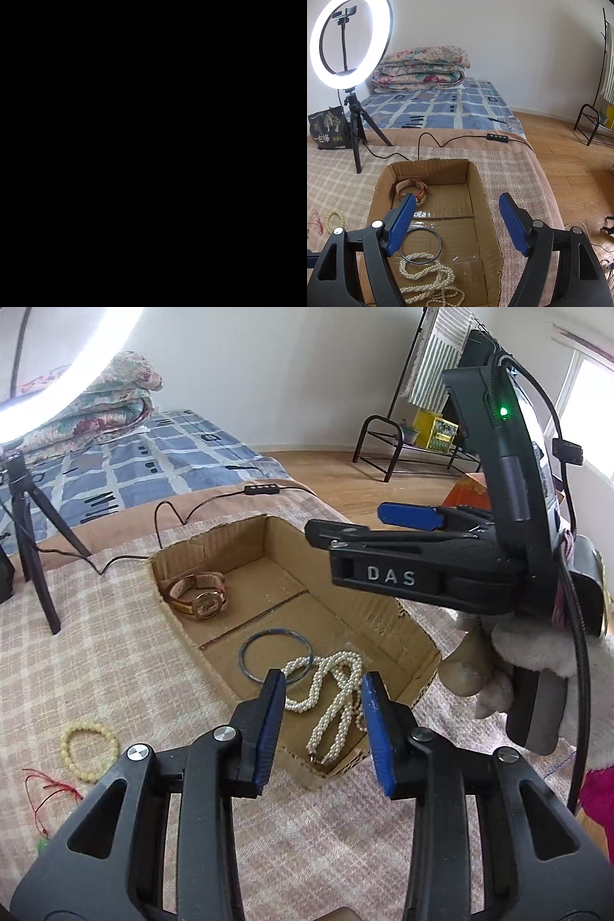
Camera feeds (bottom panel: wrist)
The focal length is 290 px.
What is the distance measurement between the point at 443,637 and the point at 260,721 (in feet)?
1.022

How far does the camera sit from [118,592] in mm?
291

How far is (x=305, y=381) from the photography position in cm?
132.2

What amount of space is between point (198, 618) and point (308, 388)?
1.745m

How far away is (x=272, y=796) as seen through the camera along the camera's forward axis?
19.4cm

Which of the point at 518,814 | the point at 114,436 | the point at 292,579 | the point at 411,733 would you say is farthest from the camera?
the point at 114,436

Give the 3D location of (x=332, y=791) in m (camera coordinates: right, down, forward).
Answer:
(0.019, 0.144, 0.204)

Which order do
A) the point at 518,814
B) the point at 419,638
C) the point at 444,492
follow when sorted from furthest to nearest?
the point at 444,492
the point at 419,638
the point at 518,814

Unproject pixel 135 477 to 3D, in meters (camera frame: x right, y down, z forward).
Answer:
(-0.392, -0.305, 0.525)

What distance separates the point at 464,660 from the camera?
12.6 centimetres

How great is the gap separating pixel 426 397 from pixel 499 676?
2.003m

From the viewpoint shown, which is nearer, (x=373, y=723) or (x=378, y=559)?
(x=373, y=723)

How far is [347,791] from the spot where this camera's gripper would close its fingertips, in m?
0.139

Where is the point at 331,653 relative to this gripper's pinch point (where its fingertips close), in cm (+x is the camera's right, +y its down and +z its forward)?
(1.7, 0.9, 15.9)

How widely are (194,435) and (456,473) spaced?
255.0 centimetres

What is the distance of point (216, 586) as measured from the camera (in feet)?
1.000

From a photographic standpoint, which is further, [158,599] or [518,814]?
[158,599]

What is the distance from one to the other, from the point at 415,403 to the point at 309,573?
1.765 m

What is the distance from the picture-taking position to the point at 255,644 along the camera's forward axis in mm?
282

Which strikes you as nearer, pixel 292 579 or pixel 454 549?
pixel 454 549

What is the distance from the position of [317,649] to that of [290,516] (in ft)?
0.862

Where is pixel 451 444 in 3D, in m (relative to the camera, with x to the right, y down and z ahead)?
(1.116, -1.319, 1.794)

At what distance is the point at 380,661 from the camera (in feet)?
0.958

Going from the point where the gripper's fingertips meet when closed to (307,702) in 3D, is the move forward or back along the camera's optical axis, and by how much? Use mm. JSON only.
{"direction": "forward", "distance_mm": 108}

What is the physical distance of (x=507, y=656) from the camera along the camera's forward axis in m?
0.101

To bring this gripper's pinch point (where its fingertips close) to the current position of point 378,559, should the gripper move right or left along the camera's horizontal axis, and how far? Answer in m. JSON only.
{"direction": "right", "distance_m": 0.023}

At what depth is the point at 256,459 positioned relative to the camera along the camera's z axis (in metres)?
0.668
